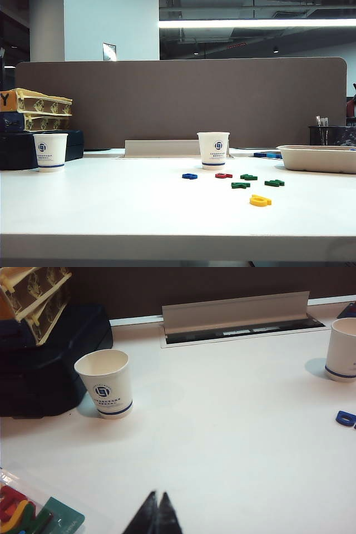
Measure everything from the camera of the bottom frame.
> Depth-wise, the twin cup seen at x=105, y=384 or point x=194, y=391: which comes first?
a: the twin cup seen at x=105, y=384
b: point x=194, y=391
a
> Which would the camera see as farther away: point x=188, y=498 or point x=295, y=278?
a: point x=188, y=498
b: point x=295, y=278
b
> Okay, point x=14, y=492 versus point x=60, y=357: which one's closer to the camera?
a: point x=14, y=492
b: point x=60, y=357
a
